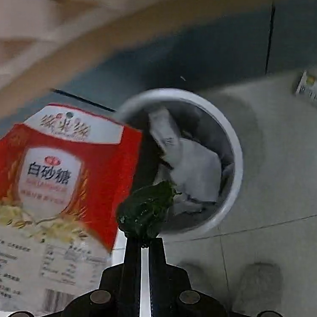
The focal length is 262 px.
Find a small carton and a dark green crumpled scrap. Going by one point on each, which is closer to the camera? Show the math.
Small carton: pixel (315, 90), depth ≈ 51.4 cm
Dark green crumpled scrap: pixel (146, 208), depth ≈ 11.8 cm
Comparison: 11.8 < 51.4
Closer to the camera: dark green crumpled scrap
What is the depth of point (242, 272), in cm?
60.6
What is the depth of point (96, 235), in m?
0.19
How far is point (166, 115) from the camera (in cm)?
43.4
